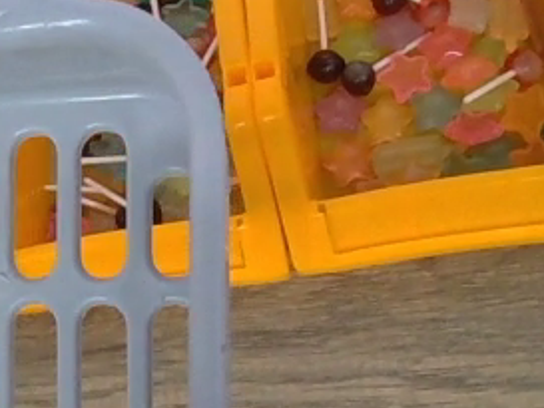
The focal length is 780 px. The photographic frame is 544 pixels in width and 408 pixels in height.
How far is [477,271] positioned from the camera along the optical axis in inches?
11.92

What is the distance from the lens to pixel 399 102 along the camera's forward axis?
325mm

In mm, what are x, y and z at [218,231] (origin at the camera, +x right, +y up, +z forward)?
(-6, -3, 86)

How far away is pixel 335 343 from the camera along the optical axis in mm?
304

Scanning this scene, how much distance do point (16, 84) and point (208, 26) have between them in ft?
0.806

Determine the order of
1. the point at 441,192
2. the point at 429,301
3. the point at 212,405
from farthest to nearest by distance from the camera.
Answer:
the point at 429,301, the point at 441,192, the point at 212,405

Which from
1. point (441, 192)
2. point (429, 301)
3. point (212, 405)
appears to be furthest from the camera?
point (429, 301)

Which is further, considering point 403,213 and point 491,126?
point 491,126

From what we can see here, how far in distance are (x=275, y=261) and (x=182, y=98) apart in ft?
0.642

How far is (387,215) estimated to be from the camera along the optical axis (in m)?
0.274

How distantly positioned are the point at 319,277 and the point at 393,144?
0.061 metres

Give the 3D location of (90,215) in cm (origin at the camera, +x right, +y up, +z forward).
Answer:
(-7.9, -0.5, 33.1)

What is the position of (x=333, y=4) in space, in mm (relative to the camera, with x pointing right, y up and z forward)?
(26, 86, 346)

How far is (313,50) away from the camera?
1.118ft

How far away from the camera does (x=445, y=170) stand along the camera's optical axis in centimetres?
31.1

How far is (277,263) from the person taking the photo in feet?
0.928

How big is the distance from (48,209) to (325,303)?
0.124m

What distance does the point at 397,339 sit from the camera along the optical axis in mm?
300

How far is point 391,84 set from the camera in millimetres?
327

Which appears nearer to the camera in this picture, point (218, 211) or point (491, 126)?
point (218, 211)

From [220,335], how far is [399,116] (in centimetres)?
25.0

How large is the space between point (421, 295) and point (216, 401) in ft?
0.751

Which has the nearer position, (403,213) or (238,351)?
(403,213)
